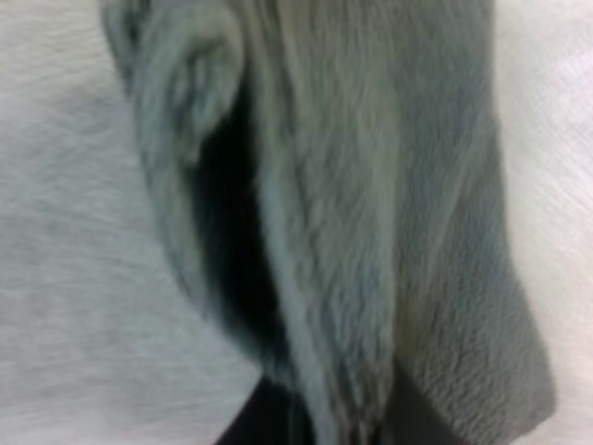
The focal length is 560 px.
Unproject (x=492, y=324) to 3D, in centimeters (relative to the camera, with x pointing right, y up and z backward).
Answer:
(4.8, -2.4, -14.9)

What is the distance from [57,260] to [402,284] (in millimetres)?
83

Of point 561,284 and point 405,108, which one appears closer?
point 405,108

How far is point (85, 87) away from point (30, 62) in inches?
0.51

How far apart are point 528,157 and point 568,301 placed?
5.6 centimetres

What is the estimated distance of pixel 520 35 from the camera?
20.0 cm

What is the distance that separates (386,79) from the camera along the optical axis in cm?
12.9

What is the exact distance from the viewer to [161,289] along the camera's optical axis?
148 mm

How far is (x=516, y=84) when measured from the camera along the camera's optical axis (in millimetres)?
199

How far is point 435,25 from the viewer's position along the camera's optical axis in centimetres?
13.5

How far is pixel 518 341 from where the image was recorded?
15.4 centimetres

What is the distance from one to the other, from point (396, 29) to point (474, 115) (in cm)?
3.1

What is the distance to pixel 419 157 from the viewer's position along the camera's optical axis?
13.6 cm

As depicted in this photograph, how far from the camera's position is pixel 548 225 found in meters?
0.205

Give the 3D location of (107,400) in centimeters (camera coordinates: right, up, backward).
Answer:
(-5.1, -4.2, -14.3)

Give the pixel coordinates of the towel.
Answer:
[371,185]

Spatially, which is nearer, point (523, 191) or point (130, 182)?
point (130, 182)

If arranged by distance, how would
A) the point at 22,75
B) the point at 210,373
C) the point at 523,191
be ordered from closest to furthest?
the point at 22,75, the point at 210,373, the point at 523,191
